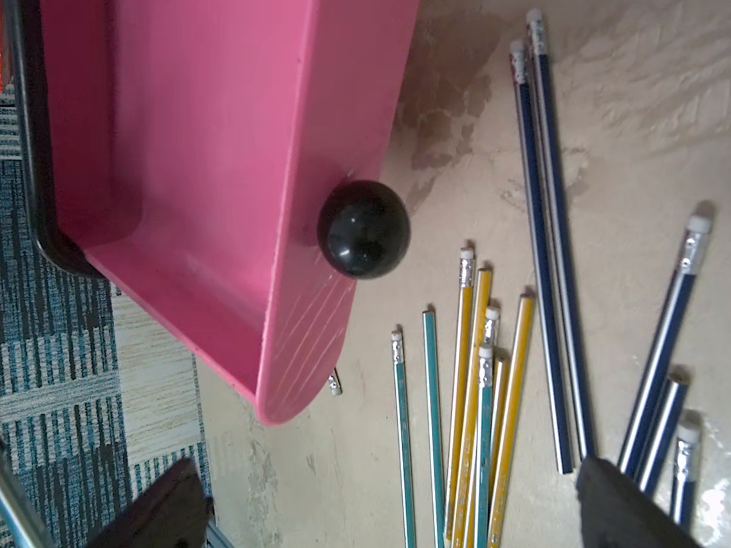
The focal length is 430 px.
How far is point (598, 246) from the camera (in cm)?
18.7
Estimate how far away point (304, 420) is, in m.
0.423
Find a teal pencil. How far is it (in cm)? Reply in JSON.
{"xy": [399, 345], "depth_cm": 29.6}
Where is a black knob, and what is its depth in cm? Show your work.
Location: (365, 221)
Edge pixels: (317, 229), (410, 229)
Size in pixels = 410 - 317 = 93 px
Actual size ≈ 3.0 cm
Depth = focal length * actual size / size in pixels = 430 * 3.0 / 93 = 13.9 cm
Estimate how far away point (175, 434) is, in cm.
74.5
